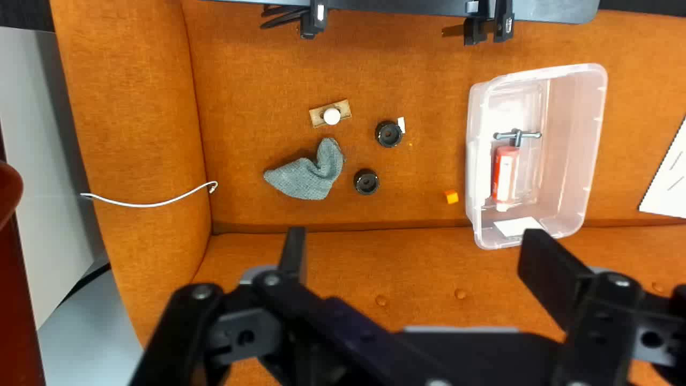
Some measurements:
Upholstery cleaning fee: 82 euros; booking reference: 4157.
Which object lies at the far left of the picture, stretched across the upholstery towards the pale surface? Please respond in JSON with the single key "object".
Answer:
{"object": "white cable"}
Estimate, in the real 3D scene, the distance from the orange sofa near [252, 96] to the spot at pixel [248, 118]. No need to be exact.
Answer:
5 cm.
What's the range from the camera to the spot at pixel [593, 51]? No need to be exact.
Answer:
95 cm.
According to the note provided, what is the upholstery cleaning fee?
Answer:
82 euros
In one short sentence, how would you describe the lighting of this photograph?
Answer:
The scene is brightly and fairly evenly lit.
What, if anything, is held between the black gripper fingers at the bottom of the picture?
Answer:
Nothing
